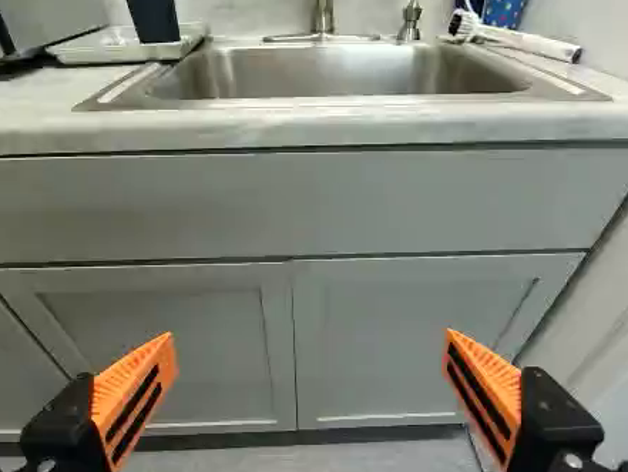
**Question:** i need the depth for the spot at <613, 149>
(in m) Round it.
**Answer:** Roughly 0.43 meters from the viewpoint.

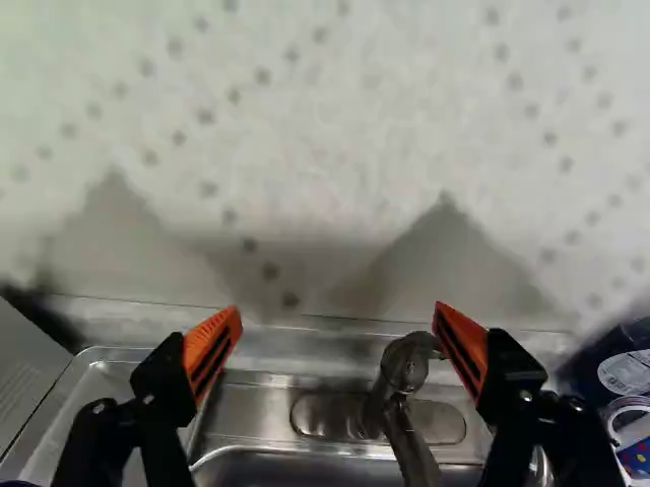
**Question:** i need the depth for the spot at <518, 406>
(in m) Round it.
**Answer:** Roughly 0.10 meters from the viewpoint.

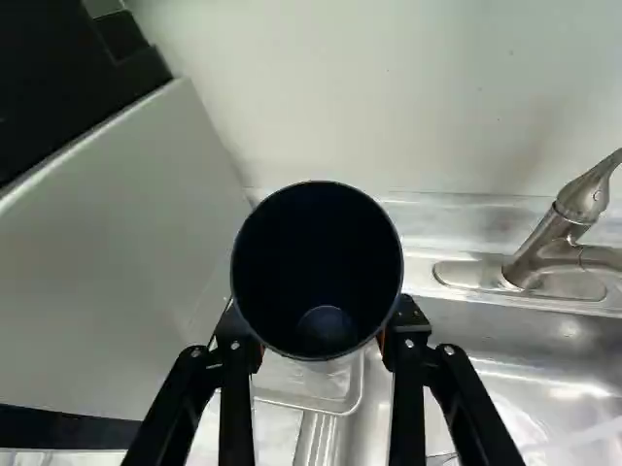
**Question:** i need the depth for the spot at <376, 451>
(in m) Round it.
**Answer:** Roughly 0.42 meters from the viewpoint.

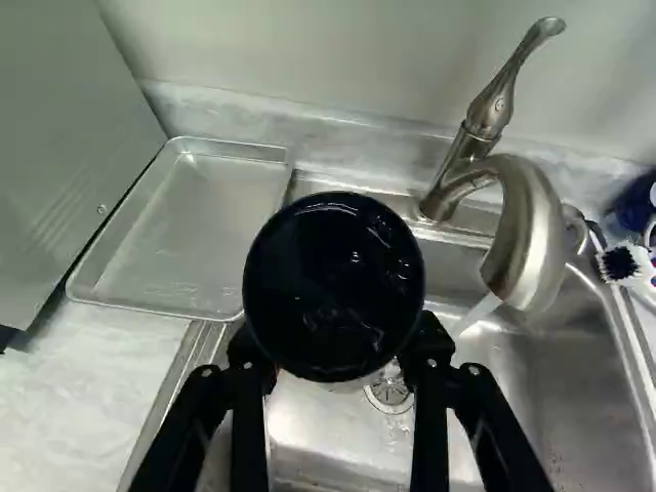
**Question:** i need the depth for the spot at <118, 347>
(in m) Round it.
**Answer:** Roughly 0.29 meters from the viewpoint.

